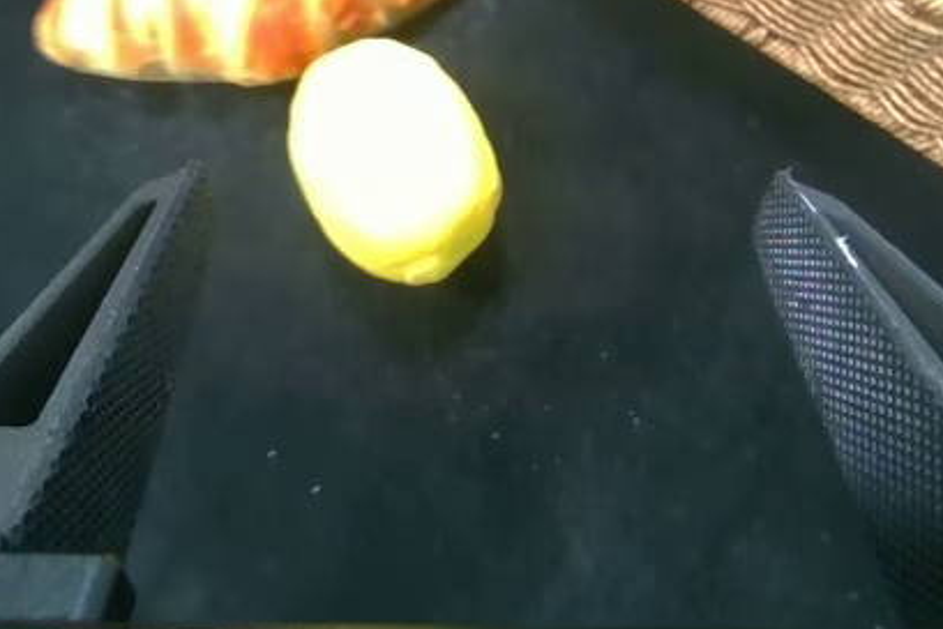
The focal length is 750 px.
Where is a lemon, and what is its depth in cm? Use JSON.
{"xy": [390, 144], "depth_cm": 22.3}
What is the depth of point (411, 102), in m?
0.227
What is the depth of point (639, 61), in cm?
28.3
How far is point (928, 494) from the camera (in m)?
0.083
